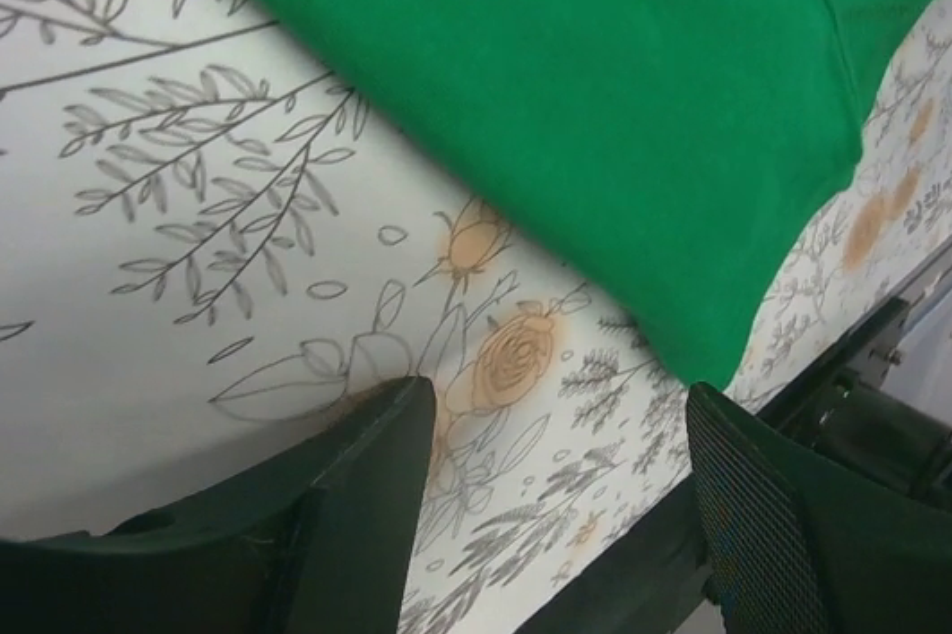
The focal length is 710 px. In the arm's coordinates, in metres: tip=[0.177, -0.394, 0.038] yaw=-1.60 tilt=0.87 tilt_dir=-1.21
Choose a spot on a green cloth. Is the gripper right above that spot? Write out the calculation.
Green cloth: pixel (642, 59)
Where the gripper would land: (480, 353)
Offset right in the picture ≈ 0.036 m
Offset up in the picture ≈ 0.062 m
Picture right, in the arm's axes = (cos(yaw), sin(yaw)) = (cos(-1.60), sin(-1.60)) = (-0.029, -1.000)
Picture up, in the arm's axes = (-sin(yaw), cos(yaw)) = (1.000, -0.029)
Move = offset right · picture right + offset up · picture up = 0.036 · (-0.029, -1.000) + 0.062 · (1.000, -0.029) = (0.061, -0.038) m
New position = tip + move = (0.177, -0.394) + (0.061, -0.038) = (0.238, -0.432) m
Length of the move = √(0.061² + (-0.038)²) = 0.072 m
Lined up (within 0.02 m)? 0.072 ≥ 0.02, so no
